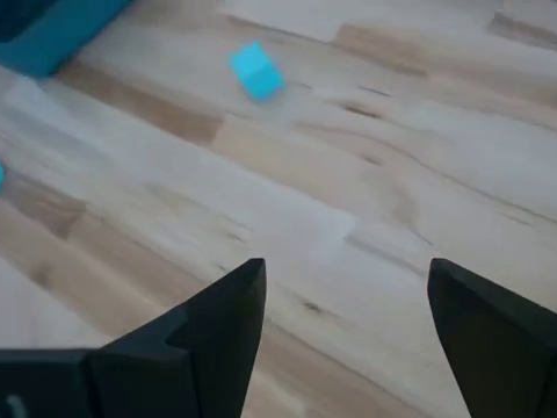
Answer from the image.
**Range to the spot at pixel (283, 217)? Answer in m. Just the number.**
0.295

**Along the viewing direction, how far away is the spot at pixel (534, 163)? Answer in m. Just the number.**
0.245

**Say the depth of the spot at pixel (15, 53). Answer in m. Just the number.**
0.389

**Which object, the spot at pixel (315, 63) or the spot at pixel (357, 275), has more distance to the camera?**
spot at pixel (315, 63)

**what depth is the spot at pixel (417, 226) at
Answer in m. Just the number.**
0.260

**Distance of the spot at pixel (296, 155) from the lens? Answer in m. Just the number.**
0.308

